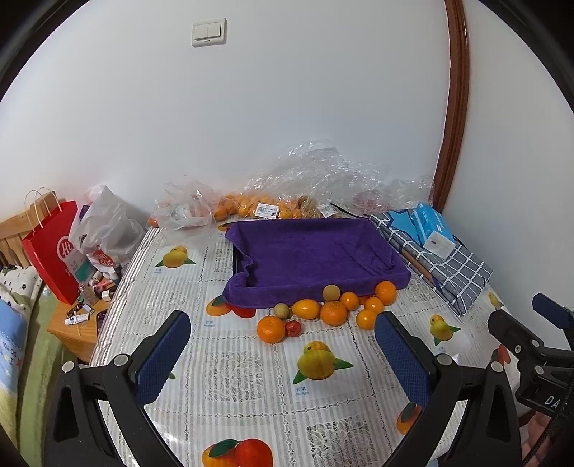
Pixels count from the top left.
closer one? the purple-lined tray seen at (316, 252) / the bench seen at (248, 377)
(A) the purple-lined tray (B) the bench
(B)
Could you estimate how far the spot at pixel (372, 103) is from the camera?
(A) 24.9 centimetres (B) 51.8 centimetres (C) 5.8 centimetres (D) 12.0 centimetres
(B)
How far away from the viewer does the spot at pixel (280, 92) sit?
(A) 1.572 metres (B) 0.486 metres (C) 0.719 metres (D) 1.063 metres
(B)
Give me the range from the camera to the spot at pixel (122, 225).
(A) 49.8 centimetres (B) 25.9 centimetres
(A)
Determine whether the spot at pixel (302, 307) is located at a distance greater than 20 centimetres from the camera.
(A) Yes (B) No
(A)
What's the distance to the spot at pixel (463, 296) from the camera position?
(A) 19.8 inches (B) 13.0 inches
(B)
